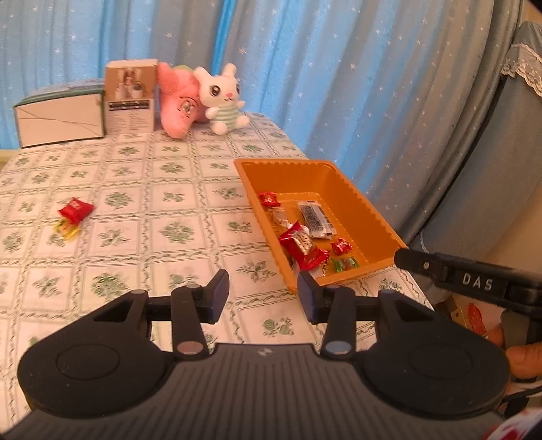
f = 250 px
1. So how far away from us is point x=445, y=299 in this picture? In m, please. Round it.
about 1.11 m
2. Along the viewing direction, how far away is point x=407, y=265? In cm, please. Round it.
about 20 cm
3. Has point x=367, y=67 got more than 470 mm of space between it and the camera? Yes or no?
yes
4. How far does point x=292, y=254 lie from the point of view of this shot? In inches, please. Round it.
about 14 in
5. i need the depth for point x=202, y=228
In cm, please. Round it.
about 39 cm
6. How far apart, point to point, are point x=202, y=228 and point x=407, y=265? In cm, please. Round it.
about 30 cm
